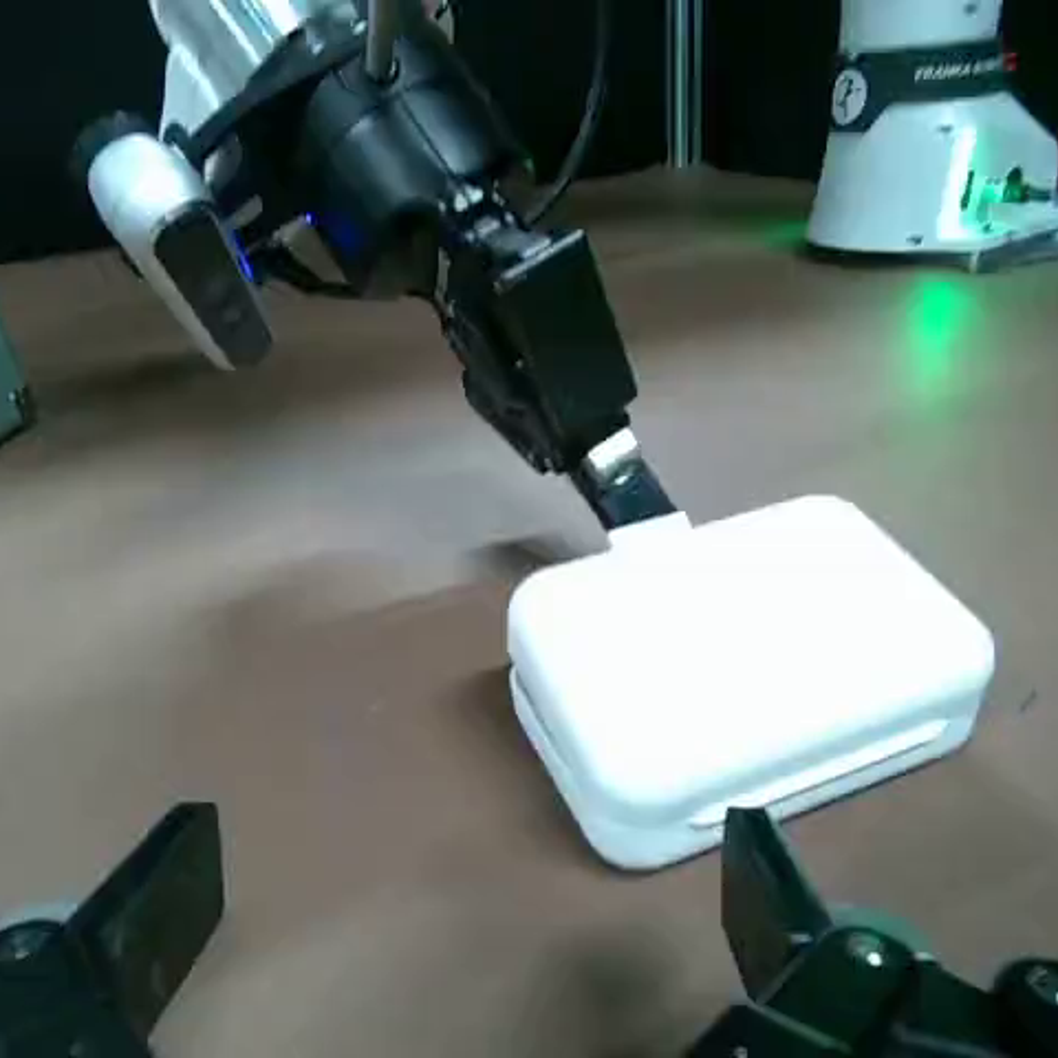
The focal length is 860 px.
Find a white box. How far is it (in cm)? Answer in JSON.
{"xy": [770, 660], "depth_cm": 20.0}
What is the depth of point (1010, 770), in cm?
21.5
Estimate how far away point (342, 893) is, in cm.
20.1
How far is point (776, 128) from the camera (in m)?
1.11
